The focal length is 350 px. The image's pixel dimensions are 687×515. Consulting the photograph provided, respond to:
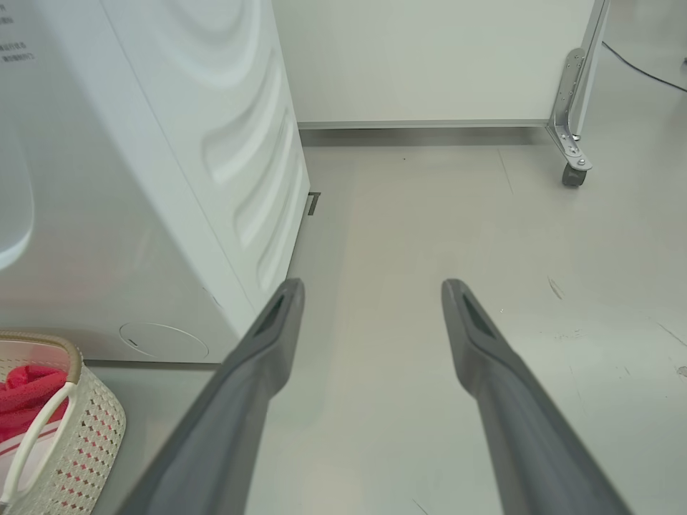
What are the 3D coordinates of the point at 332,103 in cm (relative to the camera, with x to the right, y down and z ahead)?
(-2.5, -36.7, 83.6)

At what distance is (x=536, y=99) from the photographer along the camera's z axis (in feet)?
2.518

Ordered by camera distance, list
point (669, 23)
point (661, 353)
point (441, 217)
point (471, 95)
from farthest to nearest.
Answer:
1. point (669, 23)
2. point (471, 95)
3. point (441, 217)
4. point (661, 353)

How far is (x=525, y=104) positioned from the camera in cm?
77.8

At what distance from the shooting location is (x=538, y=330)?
51.5cm

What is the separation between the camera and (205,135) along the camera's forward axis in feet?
1.151

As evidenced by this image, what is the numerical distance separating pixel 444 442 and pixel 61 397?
0.417 m

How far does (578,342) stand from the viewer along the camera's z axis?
1.616 feet

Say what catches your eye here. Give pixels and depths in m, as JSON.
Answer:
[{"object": "basket", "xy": [94, 422], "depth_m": 0.401}, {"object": "caster", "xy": [573, 172], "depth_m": 0.707}]

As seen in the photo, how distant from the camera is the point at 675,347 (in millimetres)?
468

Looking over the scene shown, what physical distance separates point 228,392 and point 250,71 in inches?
18.91

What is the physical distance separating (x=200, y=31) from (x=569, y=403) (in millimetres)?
599

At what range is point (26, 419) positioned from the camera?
0.389 meters

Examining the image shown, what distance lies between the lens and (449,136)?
0.929 meters

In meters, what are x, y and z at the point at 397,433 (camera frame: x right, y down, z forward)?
(0.068, 0.220, 0.435)

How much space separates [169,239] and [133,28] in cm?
16.1

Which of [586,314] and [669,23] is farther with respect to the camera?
[669,23]

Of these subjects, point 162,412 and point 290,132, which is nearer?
point 162,412
